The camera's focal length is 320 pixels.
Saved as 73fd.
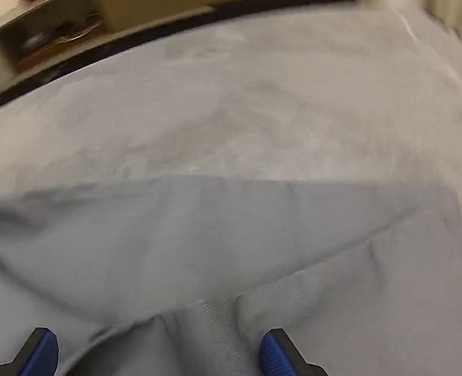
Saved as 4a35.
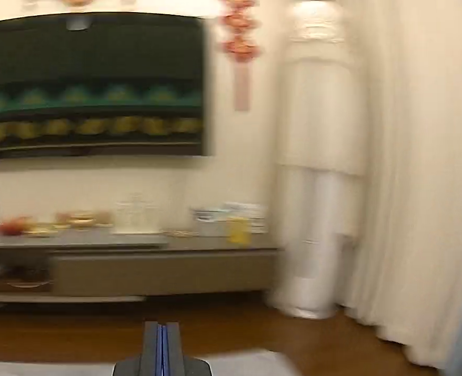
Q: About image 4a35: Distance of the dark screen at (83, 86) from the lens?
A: Roughly 64.0 inches from the viewpoint.
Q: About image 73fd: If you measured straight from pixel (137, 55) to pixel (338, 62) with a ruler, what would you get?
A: Estimated: 9.1 inches.
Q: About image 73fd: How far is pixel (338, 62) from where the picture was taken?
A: I'd say 12.3 inches.
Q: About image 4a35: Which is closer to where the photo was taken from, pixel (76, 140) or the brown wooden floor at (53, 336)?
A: the brown wooden floor at (53, 336)
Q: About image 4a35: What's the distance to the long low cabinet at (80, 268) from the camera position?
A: It's 56.6 inches away.
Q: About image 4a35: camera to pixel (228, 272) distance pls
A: Somewhere near 69.0 inches.
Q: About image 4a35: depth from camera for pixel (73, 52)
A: Maybe 62.7 inches.
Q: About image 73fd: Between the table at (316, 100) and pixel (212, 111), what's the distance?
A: Roughly 3.6 inches in a straight line.
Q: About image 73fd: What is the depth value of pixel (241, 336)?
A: I'd estimate 5.9 inches.
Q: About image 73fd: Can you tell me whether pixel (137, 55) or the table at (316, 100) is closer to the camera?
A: That's the table at (316, 100).
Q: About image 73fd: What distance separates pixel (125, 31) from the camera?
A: I'd say 50.6 inches.
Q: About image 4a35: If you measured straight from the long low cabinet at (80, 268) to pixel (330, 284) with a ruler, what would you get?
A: I'd say 57.4 inches.
